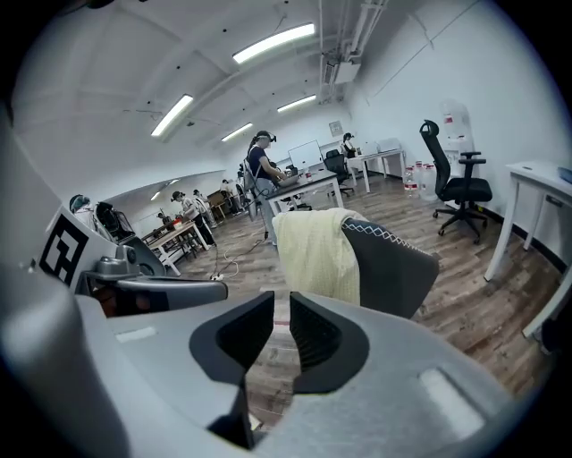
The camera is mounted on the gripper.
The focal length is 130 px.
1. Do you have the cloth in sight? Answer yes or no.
yes
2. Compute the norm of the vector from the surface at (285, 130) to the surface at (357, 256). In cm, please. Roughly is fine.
547 cm
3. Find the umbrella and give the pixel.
can't see any umbrella
